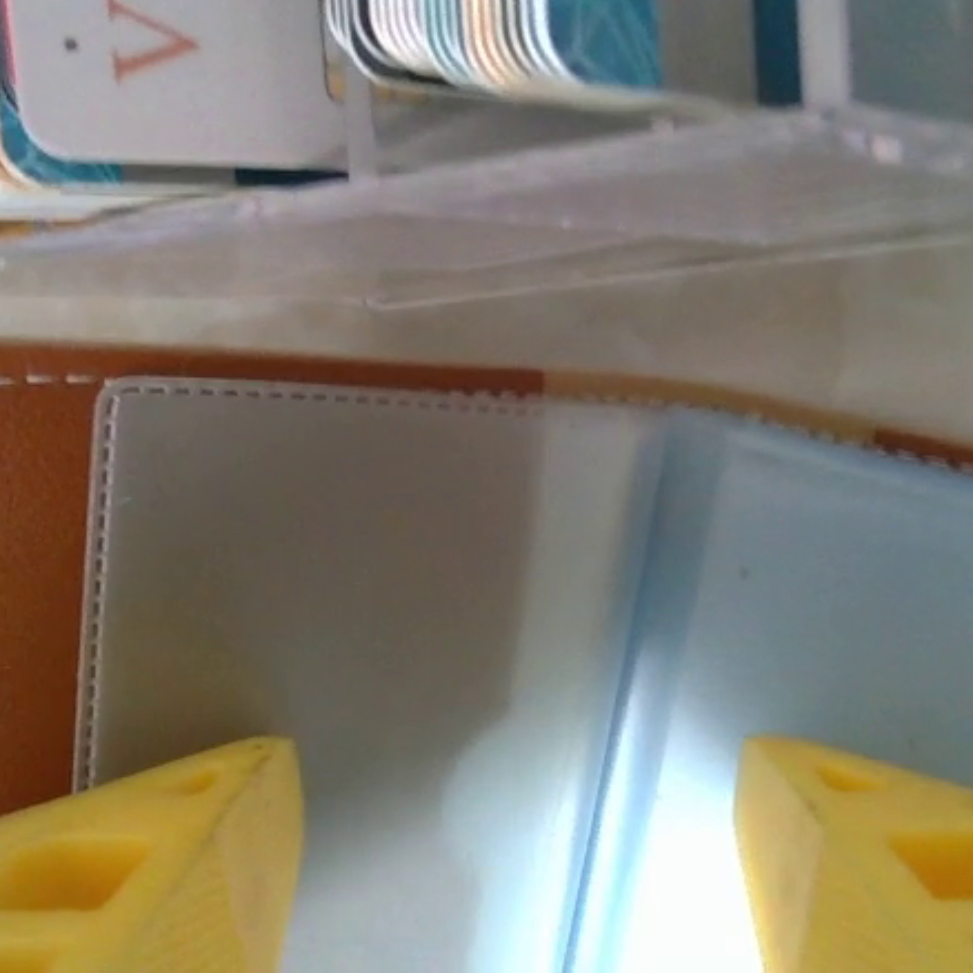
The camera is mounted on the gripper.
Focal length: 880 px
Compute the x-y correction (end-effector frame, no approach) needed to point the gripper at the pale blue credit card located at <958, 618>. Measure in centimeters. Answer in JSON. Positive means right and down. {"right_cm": 4.4, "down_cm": -2.0}
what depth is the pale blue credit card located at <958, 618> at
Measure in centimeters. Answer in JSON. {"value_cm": 8.6}
